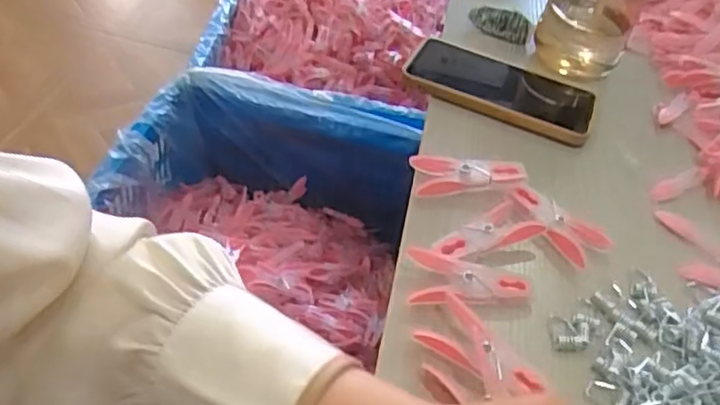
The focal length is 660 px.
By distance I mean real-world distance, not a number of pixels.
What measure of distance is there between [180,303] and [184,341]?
20 mm

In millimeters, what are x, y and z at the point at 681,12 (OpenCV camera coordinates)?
(338, -200, 674)

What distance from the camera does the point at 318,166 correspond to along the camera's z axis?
1.08 m

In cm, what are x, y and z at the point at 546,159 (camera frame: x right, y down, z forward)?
(14.9, -3.4, 51.8)

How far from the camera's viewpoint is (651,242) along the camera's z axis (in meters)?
0.44

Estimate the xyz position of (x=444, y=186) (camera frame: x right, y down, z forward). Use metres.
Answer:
(0.057, -0.010, 0.440)

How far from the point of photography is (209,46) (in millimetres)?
1164

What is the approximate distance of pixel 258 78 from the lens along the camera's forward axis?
1.06m

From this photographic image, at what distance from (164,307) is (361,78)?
2.997 feet

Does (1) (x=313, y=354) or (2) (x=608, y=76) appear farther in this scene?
(2) (x=608, y=76)

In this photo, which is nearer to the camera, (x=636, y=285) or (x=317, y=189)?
(x=636, y=285)

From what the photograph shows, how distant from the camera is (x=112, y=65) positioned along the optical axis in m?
1.71

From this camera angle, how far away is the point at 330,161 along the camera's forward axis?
106.8 centimetres

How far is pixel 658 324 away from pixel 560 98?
0.893 ft

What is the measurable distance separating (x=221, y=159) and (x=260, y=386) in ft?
2.84

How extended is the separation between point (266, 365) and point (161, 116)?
0.79 m

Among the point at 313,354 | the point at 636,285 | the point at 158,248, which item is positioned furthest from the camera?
the point at 636,285

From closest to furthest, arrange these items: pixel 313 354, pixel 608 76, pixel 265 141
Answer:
pixel 313 354, pixel 608 76, pixel 265 141

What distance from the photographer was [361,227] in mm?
1153

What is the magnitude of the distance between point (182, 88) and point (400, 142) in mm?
352

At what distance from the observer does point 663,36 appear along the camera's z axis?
645 millimetres

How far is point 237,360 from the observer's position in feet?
0.93

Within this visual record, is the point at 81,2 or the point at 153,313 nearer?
the point at 153,313
